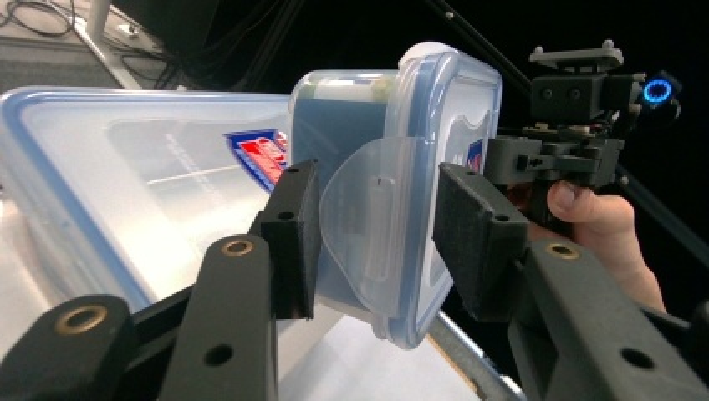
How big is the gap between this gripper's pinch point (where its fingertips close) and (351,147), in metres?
0.032

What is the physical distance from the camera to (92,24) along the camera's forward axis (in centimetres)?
150.5

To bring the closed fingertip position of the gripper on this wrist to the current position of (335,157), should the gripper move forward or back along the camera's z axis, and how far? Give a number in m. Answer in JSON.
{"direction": "forward", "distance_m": 0.027}

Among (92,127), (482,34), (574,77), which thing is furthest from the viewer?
(482,34)

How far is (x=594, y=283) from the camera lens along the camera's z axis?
2.54 inches

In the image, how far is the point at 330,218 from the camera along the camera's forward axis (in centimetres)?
14.5

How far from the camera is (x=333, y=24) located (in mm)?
1320

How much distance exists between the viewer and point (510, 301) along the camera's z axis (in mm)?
81

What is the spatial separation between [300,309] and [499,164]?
0.454 ft

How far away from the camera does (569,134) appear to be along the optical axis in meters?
0.242

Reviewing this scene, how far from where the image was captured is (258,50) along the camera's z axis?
1.508 m

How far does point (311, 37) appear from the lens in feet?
4.480

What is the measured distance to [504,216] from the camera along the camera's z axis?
0.259ft

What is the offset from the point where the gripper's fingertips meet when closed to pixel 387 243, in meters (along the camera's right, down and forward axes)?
(0.001, 0.013, 0.014)

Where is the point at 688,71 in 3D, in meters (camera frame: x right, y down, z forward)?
(0.873, -0.341, 0.946)

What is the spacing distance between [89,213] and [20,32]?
185.9 cm

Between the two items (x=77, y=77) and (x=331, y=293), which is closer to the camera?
(x=331, y=293)

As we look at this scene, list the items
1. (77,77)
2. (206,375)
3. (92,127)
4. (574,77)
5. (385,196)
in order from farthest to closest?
1. (77,77)
2. (574,77)
3. (92,127)
4. (385,196)
5. (206,375)

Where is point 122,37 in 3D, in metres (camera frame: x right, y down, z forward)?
(-1.119, -0.788, 1.736)

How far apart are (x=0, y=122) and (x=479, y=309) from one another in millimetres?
165

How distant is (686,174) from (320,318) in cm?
122.8

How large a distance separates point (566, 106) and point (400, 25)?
1.116 meters

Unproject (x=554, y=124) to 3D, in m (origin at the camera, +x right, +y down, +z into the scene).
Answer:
(0.145, -0.055, 0.262)

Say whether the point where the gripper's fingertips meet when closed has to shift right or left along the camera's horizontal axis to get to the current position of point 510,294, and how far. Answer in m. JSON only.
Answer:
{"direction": "right", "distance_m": 0.025}

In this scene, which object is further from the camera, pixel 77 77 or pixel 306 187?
pixel 77 77

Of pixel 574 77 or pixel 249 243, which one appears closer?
pixel 249 243
